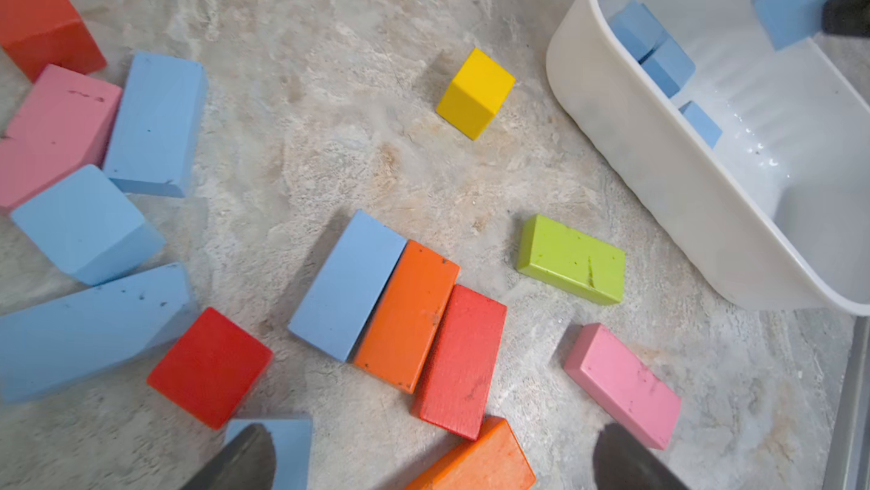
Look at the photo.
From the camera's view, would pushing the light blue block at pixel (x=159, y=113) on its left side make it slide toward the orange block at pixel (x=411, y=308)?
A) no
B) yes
B)
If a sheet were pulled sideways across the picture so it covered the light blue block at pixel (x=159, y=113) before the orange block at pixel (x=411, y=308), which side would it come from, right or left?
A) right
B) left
B)
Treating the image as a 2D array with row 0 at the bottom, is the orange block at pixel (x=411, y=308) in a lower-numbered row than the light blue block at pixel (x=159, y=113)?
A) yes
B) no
A)
